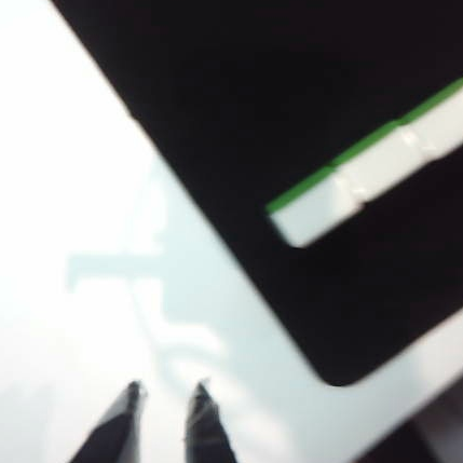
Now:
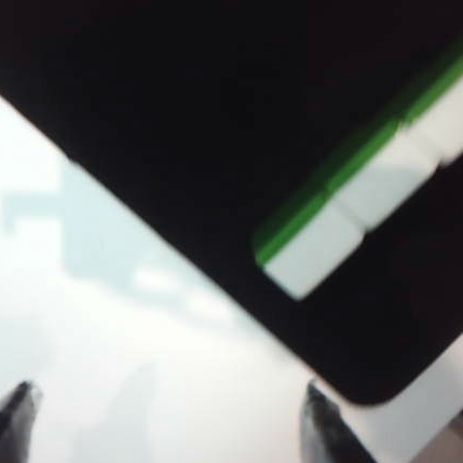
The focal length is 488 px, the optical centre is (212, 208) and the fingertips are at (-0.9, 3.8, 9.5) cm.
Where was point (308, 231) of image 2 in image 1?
[314, 191]
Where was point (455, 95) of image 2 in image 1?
[447, 106]
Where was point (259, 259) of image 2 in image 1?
[268, 208]
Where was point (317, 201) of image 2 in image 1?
[325, 170]
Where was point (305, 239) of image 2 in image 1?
[312, 197]
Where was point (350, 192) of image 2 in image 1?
[353, 168]
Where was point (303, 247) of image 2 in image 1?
[309, 204]
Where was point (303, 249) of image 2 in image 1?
[308, 205]
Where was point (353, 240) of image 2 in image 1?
[350, 206]
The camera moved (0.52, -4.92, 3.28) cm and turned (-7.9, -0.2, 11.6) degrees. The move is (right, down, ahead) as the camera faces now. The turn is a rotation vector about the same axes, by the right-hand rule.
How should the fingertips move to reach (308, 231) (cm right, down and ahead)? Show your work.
Same point in image 1: (314, 191)
Lens distortion: small
Without the rotation = (314, 191) rotated by (7.9, 0.2, -11.6) degrees = (305, 102)
Parallax in y = 102 - 231 = -129 px
Pixels from centre = 102 - 208 = -106 px
Depth = (focal length · move down - pixels from centre · move ahead) / parallax = (488 · (-4.92) - (-106) · 3.28) / (-129) = (-2400.96 - (-347.68)) / (-129) = -2053.28 / (-129) = 15.9 cm
Right of the camera = (x - centre x) · depth / focal length = (308 - 212) · 15.9 / 488 = 3.1 cm
Down from the camera = (y - centre y) · depth / focal length = (231 - 208) · 15.9 / 488 = 0.7 cm
From the fingertips = (right, down, depth) - fingertips = (3.1, 0.7, 15.9) - (-0.9, 3.8, 9.5) = (4.0, -3.1, 6.4) cm
Between the fingers? no
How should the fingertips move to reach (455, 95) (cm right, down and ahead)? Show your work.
Same point in image 1: (447, 106)
Lens distortion: small
Without the rotation = (447, 106) rotated by (7.9, 0.2, -11.6) degrees = (427, -15)
Parallax in y = -15 - 95 = -110 px
Pixels from centre = -15 - 208 = -223 px
Depth = (focal length · move down - pixels from centre · move ahead) / parallax = (488 · (-4.92) - (-223) · 3.28) / (-110) = (-2400.96 - (-731.44)) / (-110) = -1669.52 / (-110) = 15.2 cm
Right of the camera = (x - centre x) · depth / focal length = (455 - 212) · 15.2 / 488 = 7.6 cm
Down from the camera = (y - centre y) · depth / focal length = (95 - 208) · 15.2 / 488 = -3.5 cm
From the fingertips = (right, down, depth) - fingertips = (7.6, -3.5, 15.2) - (-0.9, 3.8, 9.5) = (8.5, -7.3, 5.7) cm
Between the fingers? no
